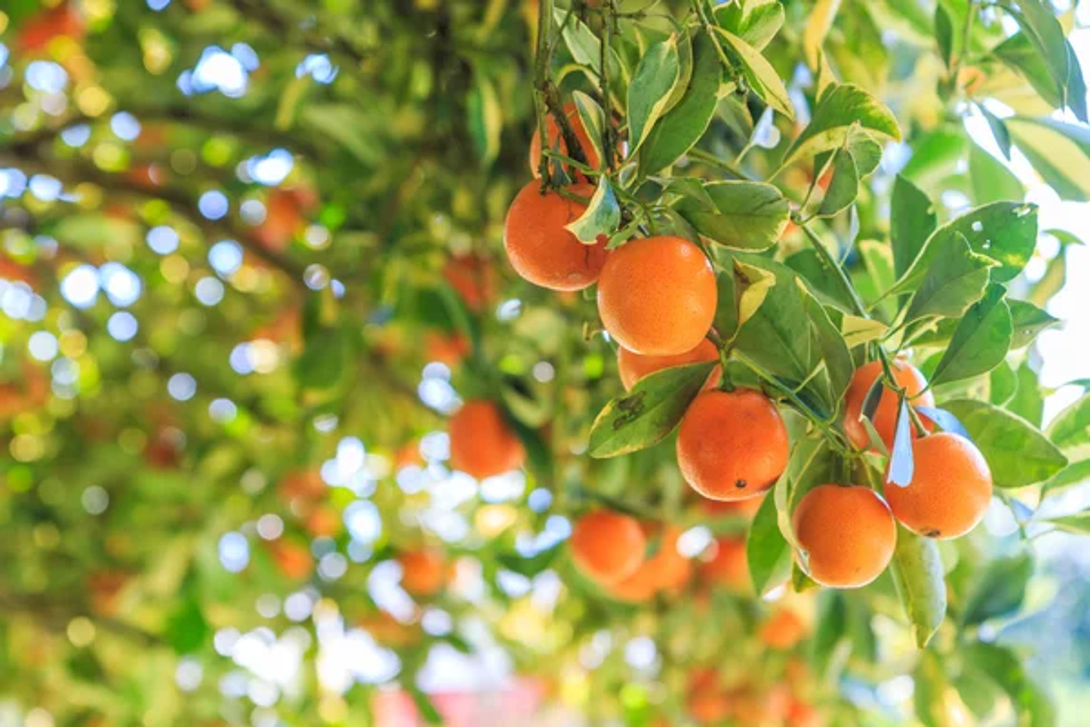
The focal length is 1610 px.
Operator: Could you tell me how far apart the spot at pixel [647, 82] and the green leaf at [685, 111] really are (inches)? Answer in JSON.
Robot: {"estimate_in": 1.8}
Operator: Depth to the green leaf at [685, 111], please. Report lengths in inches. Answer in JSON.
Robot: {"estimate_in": 35.2}
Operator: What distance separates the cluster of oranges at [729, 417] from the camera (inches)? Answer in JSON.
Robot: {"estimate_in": 34.9}
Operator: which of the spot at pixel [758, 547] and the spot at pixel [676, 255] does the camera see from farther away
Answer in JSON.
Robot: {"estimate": "spot at pixel [758, 547]"}
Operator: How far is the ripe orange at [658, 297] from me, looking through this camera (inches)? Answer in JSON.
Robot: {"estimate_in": 32.7}
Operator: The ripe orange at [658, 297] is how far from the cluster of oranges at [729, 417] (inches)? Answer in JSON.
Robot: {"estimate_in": 3.7}
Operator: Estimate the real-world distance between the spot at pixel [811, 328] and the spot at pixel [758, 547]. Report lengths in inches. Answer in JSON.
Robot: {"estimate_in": 6.2}
